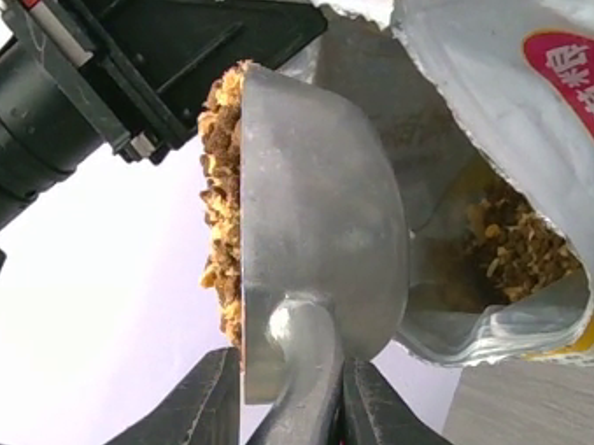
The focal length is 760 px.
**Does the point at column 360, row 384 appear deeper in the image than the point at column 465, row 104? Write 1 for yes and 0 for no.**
0

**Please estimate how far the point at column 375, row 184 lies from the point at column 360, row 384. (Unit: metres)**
Approximately 0.061 meters.

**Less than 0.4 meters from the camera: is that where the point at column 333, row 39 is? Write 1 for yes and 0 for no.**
1

